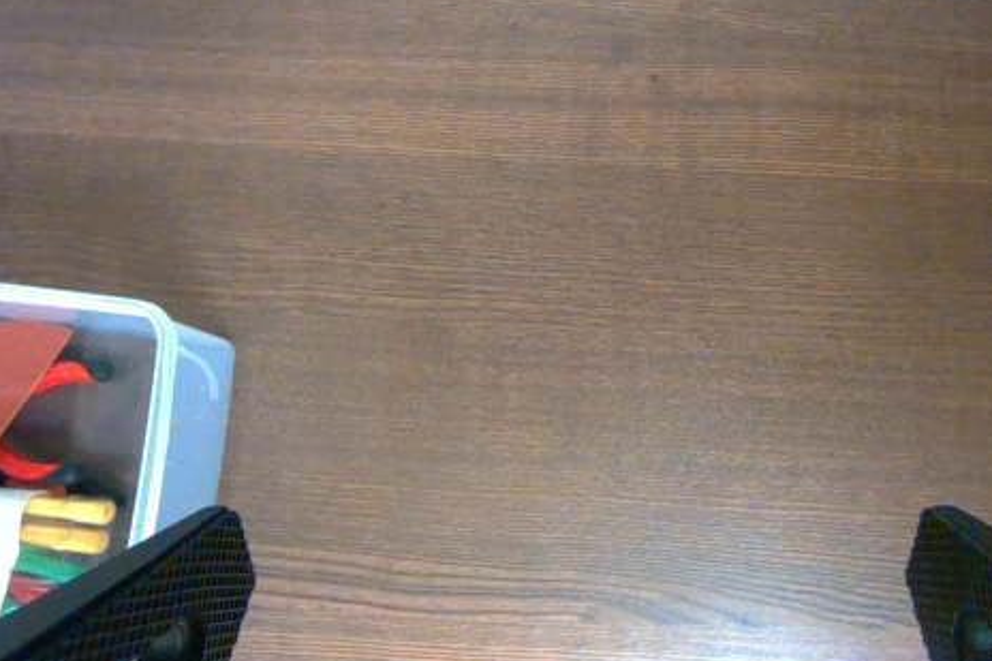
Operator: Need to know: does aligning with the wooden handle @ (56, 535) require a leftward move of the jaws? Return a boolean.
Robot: true
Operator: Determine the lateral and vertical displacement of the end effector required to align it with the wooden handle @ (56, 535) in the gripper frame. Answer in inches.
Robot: Left: 11 inches / down: 8 inches.
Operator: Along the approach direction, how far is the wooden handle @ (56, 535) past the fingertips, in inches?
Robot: Approx. 8 inches.
